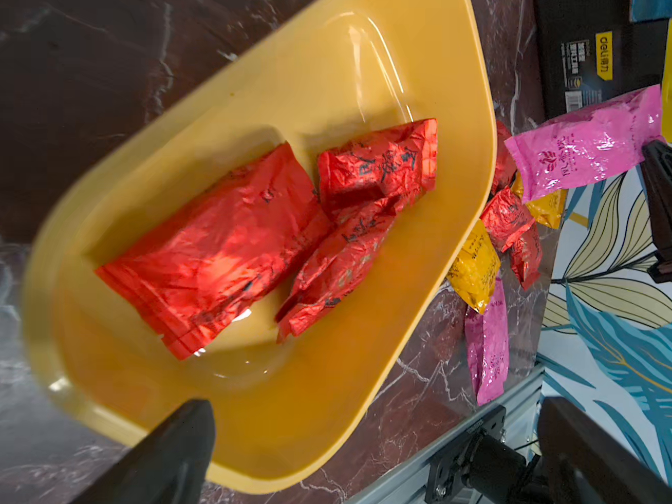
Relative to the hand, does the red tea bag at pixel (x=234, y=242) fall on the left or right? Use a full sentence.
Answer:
To grasp the red tea bag at pixel (x=234, y=242), the jaws have to slide left.
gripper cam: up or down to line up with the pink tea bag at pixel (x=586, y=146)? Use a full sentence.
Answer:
For the fingers to point right at the pink tea bag at pixel (x=586, y=146), the wrist-cam view says move up.
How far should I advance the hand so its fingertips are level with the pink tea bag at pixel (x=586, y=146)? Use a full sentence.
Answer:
To be level with the pink tea bag at pixel (x=586, y=146), the gripper must still advance 20.6 centimeters.
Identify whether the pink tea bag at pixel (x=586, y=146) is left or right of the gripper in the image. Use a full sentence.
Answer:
To line up with the pink tea bag at pixel (x=586, y=146), the gripper must shift right.
